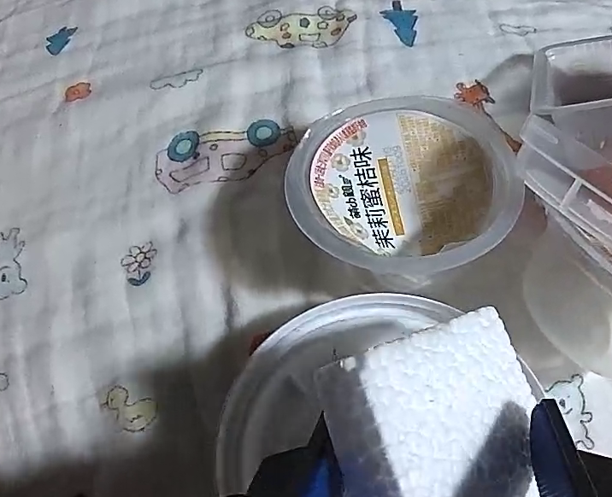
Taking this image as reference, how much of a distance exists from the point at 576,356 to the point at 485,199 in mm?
54

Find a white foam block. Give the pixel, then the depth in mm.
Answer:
(438, 374), 106 mm

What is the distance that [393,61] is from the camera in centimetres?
21.7

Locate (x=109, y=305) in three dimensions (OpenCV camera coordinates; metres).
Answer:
(-0.065, 0.017, 0.163)

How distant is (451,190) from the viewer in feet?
0.509

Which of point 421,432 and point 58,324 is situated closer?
point 421,432

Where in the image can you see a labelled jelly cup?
(400, 186)

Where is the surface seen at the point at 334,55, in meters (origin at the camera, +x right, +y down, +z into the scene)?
(0.009, -0.083, 0.216)

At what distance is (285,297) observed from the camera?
16.6 centimetres

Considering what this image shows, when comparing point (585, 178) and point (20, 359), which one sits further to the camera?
point (20, 359)

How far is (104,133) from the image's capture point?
194mm

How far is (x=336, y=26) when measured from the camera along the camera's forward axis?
0.225m

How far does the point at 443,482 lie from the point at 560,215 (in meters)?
0.077

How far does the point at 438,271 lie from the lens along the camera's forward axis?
131 mm

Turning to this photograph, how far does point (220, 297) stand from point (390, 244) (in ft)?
0.184

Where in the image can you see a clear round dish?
[259, 391]

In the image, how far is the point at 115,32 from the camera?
22.1cm

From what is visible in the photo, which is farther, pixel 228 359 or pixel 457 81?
pixel 457 81

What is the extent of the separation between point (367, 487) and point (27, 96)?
0.683 ft

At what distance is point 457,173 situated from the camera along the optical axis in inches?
6.13
